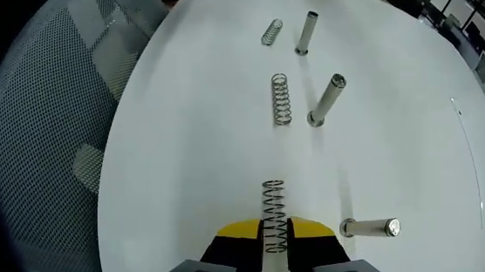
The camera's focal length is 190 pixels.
Width of the spring at <274, 218> please. (in centimetres) Number only.
1.7
